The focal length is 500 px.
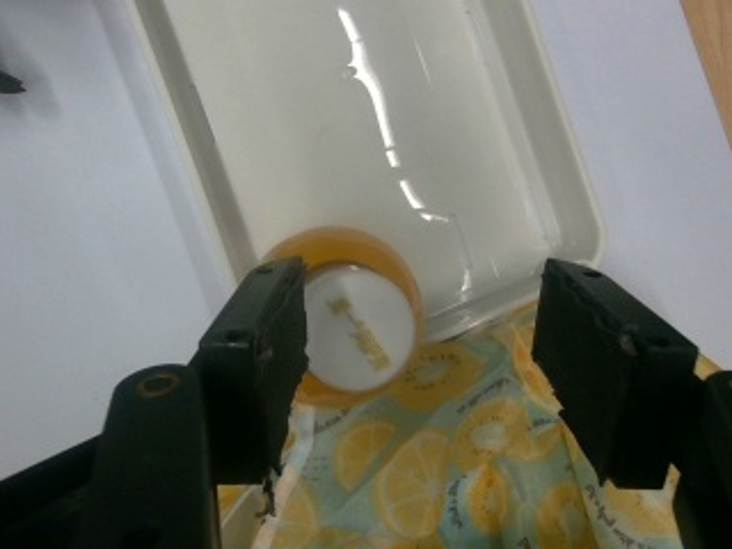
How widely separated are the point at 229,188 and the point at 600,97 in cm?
24.6

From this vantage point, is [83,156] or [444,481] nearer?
[444,481]

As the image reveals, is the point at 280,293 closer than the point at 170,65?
Yes

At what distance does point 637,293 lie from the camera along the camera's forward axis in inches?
12.92

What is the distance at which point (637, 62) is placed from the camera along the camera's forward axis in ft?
1.088

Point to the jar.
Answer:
[364, 319]

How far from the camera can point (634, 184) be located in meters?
0.329

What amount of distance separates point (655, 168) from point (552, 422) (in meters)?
0.197

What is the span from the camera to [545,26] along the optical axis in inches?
12.52

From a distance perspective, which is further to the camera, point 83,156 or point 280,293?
point 83,156

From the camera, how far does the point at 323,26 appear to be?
28.8 cm

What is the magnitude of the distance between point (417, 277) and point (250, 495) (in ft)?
0.481

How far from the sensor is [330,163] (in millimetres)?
288

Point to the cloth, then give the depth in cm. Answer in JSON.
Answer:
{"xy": [449, 456], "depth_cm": 22.3}

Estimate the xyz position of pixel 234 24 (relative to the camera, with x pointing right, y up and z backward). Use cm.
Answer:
(-7.4, 14.0, -27.8)

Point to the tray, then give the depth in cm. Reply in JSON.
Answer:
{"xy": [575, 216], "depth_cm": 29.8}

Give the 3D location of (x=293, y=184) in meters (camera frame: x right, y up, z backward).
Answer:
(-0.041, 0.051, -0.284)

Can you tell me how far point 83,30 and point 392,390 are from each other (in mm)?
247

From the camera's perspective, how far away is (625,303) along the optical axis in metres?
0.082

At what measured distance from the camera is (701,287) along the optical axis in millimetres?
338
